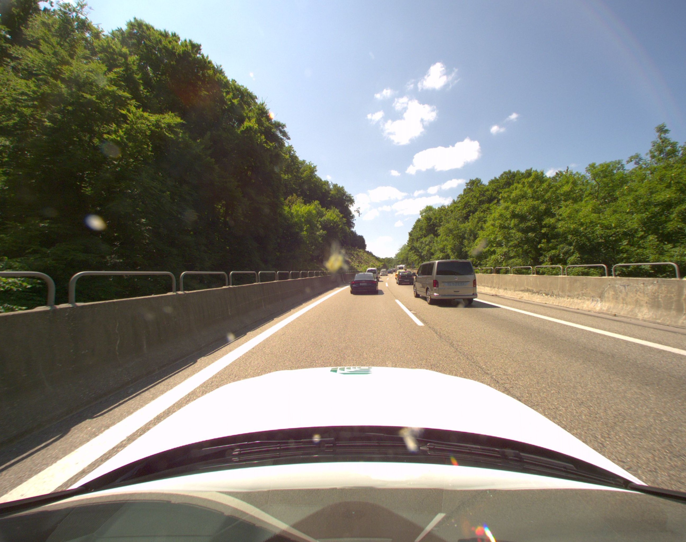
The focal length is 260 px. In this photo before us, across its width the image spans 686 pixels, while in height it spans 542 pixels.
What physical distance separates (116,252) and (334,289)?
17349 millimetres

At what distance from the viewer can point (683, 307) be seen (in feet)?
20.6

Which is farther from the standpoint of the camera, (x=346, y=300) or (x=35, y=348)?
(x=346, y=300)

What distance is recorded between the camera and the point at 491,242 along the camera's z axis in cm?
2965

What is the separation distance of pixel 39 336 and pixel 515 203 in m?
26.4

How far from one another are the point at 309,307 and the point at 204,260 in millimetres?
18540

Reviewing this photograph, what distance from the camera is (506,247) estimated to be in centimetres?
2393

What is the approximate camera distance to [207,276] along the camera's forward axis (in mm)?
27501

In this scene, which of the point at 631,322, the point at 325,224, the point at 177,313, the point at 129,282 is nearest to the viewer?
the point at 177,313

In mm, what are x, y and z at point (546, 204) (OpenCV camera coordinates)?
(14358, -4633, 18541)

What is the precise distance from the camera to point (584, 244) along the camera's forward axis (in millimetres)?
14870

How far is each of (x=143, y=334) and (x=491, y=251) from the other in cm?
3360

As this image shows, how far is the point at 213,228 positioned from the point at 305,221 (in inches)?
1178

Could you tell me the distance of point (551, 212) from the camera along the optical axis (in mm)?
19310

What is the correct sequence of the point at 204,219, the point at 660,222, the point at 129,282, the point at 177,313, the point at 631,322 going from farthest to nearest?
the point at 204,219 → the point at 129,282 → the point at 660,222 → the point at 631,322 → the point at 177,313

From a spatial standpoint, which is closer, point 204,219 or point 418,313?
point 418,313

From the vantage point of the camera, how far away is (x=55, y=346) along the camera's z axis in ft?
9.25

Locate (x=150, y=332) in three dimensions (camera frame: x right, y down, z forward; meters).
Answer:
(-3.14, 0.99, 4.08)

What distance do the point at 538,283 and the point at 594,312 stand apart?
329cm

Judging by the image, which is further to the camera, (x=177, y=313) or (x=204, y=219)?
(x=204, y=219)

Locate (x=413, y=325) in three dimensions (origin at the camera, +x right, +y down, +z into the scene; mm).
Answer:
(1751, 1482, 6835)

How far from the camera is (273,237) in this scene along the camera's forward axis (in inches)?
1693

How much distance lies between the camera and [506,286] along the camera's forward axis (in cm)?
1417
